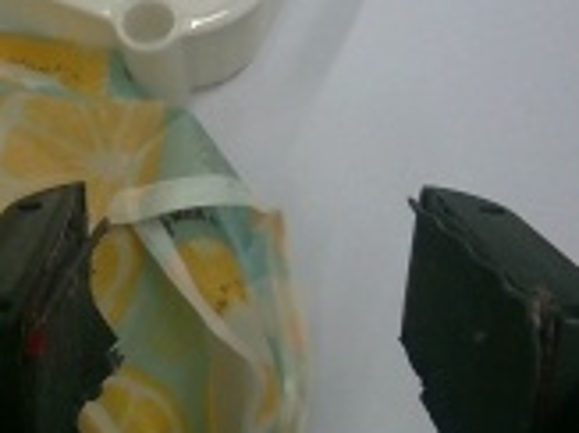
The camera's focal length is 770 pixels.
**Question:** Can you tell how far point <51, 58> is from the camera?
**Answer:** 8.2 in

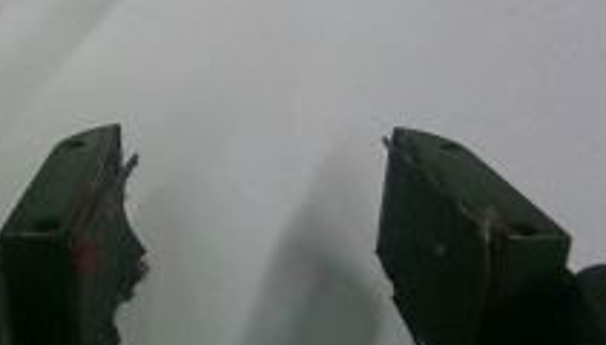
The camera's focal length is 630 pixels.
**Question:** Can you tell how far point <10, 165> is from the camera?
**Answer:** 4.3 in

